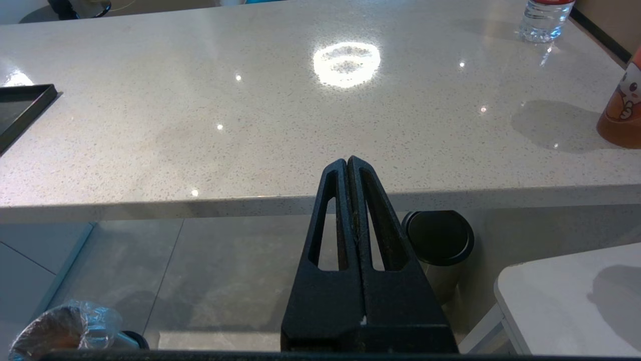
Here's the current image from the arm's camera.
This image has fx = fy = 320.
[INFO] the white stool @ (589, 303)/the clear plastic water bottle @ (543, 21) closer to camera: the white stool
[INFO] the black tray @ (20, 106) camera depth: 54.3 centimeters
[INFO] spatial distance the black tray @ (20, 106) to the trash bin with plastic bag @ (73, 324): 65.2 centimeters
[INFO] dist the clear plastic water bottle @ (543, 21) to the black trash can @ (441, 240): 56.8 centimeters
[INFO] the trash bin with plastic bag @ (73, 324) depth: 88.7 centimeters
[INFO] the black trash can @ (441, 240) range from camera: 89.1 centimeters
